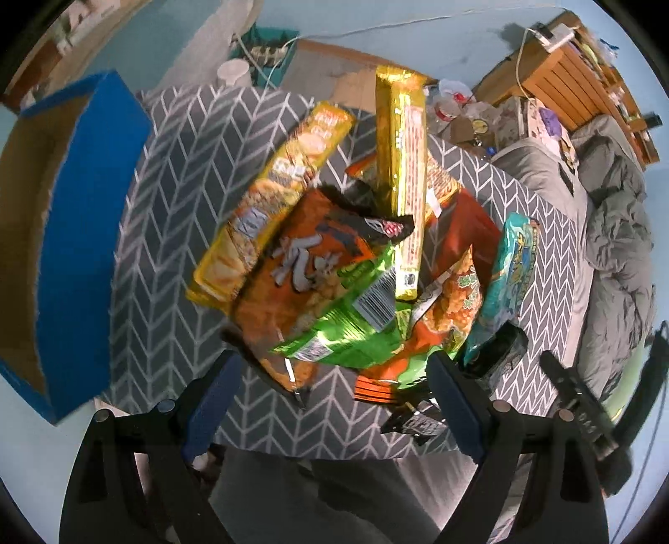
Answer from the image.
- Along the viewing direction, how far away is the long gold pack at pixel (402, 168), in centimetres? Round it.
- 18cm
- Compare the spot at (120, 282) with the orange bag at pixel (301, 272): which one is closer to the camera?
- the orange bag at pixel (301, 272)
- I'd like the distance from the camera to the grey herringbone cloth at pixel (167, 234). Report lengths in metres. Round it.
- 0.21m
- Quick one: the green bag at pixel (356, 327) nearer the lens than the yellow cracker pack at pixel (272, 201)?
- yes
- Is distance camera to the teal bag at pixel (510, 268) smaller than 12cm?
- no
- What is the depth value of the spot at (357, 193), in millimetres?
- 240mm
